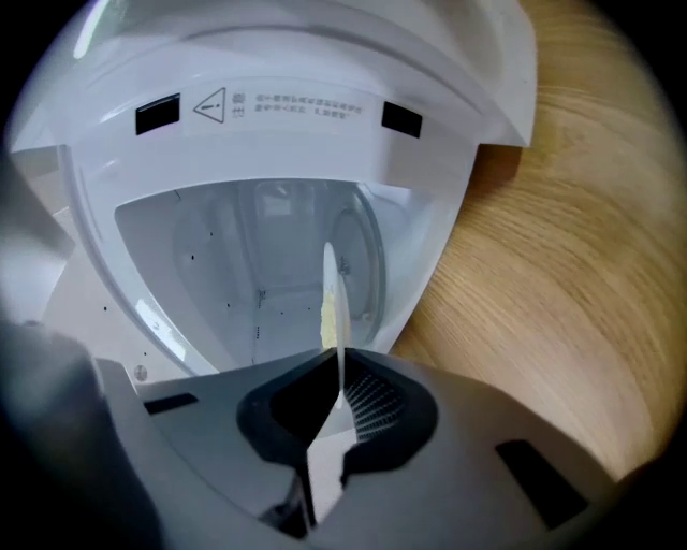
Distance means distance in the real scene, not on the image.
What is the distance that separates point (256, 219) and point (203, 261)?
148 millimetres

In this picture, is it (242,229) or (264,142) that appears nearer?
(264,142)

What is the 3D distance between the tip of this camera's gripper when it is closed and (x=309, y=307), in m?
0.281

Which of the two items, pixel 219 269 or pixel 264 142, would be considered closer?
pixel 264 142

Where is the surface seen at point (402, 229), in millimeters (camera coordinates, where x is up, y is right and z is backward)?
(34, 47, -125)

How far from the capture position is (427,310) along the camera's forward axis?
6.60 inches

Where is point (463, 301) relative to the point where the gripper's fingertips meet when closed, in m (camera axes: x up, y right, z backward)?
(0.026, 0.113, -0.019)

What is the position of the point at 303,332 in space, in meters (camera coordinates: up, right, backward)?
(-0.128, -0.086, -0.324)

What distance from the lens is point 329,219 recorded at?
0.303 meters

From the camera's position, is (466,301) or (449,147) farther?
(466,301)

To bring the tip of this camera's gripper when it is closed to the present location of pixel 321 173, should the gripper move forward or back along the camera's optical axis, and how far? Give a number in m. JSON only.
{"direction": "back", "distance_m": 0.042}

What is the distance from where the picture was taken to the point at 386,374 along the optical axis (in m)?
0.072

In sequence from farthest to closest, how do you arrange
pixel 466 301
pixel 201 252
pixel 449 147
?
1. pixel 201 252
2. pixel 466 301
3. pixel 449 147

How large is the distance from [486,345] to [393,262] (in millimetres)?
109

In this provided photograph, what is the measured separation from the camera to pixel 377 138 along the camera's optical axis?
0.060m

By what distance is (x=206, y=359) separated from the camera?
0.109 meters

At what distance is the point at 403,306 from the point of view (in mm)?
152

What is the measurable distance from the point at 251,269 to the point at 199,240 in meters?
0.170

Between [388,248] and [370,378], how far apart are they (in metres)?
0.106

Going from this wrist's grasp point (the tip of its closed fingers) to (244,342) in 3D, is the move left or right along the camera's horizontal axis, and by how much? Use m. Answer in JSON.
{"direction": "left", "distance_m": 0.161}

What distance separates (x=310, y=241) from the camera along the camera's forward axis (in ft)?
1.162

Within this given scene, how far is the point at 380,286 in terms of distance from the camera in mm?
155

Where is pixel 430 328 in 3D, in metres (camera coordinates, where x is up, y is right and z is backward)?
(-0.063, 0.097, -0.164)

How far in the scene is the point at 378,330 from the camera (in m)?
0.177

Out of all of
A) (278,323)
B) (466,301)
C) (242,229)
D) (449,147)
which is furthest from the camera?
(278,323)

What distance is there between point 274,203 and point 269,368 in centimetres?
30.2

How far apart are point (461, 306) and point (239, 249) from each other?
1.160 ft
